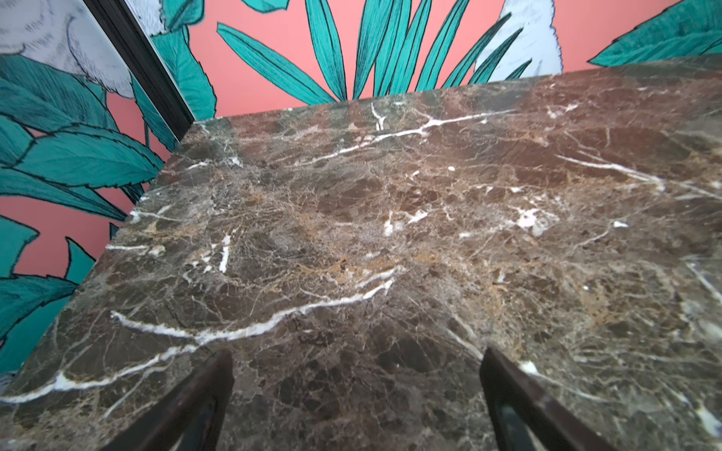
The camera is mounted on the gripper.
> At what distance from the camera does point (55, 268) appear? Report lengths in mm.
Depth: 253 mm.
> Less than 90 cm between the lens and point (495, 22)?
yep
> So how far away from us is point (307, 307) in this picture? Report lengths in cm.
It's roughly 18.9 cm from the lens.
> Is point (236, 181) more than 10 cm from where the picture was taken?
yep
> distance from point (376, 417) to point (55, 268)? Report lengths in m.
0.336 m or so.
